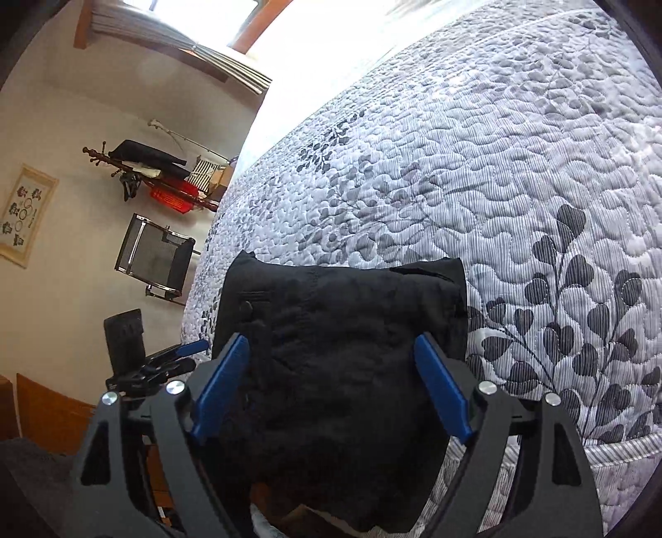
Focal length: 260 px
If I'm looking through this camera, how far away is the leaf-patterned bedspread @ <497, 164>?
Roughly 15.5 cm
How far into the scene is the coat rack @ <130, 169>, counting from the camera?
Roughly 151.0 cm
What's the depth to the pants @ <339, 331>?
Roughly 13.6 cm
Note to self: check how much farther the spot at pixel <417, 109> is from the camera than the spot at pixel <408, 411>.
Roughly 14.9 cm
How far does the spot at pixel <144, 283> lie from the point of view of this shot?
Roughly 181.3 cm
